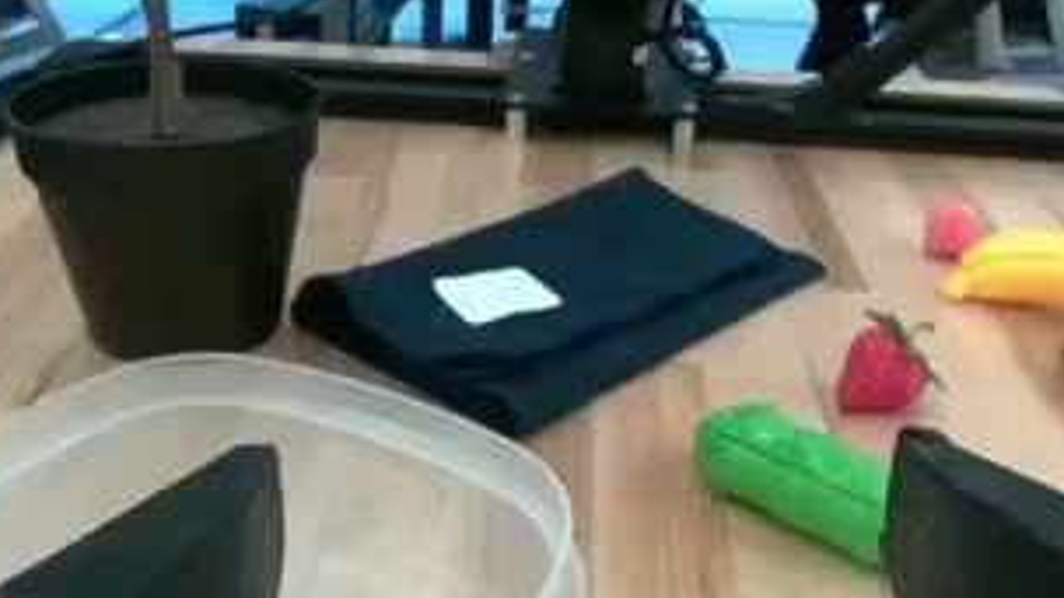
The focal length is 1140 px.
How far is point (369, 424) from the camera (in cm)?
34.3
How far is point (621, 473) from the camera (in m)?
0.399
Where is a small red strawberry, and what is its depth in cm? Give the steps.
Location: (883, 372)
Edge pixels: (889, 316), (889, 410)
Apparent size = 410 − 316 = 94 px
Actual size ≈ 3.6 cm
Depth = focal length × actual size / apparent size = 1140 × 3.6 / 94 = 43.7 cm
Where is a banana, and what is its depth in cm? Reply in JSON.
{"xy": [1037, 267], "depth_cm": 51.4}
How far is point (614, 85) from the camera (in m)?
0.726
